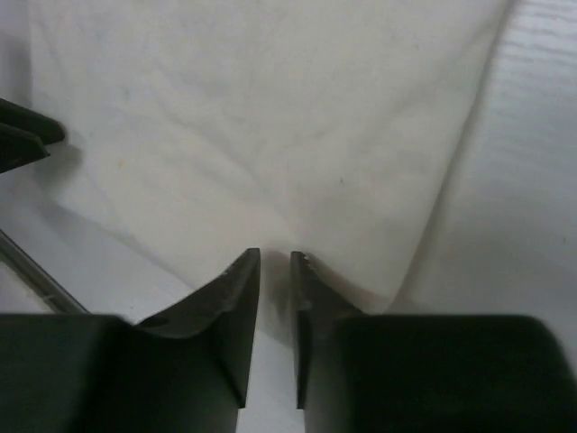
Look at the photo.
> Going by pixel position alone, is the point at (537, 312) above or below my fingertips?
In the camera image, the point at (537, 312) is below the fingertips.
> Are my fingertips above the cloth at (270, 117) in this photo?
No.
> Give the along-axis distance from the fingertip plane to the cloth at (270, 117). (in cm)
I'd say 5.4 cm.
